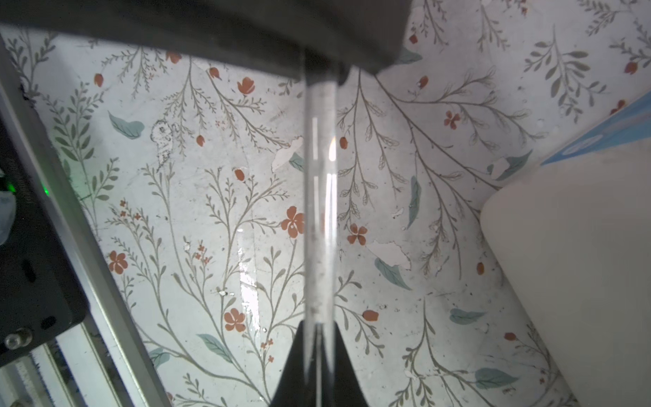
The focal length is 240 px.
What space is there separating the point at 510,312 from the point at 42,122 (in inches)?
14.17

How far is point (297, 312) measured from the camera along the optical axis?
6.64 inches

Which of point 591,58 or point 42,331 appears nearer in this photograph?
point 42,331

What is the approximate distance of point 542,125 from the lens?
0.574 ft

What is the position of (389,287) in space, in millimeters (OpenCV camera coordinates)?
(46, 56, 171)

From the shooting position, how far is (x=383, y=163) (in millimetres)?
171

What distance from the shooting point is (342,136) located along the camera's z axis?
170 millimetres

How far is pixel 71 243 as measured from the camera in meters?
0.160

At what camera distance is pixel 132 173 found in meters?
0.165

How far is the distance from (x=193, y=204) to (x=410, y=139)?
0.533ft

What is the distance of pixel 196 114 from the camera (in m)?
0.167

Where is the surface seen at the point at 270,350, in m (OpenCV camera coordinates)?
(-0.039, 0.097, 0.168)

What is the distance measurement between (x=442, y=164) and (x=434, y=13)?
10.4cm

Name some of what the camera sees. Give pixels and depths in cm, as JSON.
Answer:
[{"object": "bench", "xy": [203, 214], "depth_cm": 16.7}]

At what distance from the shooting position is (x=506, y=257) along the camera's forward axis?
0.559 feet

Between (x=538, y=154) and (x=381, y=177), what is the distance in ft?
0.375

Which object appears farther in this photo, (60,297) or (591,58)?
(591,58)
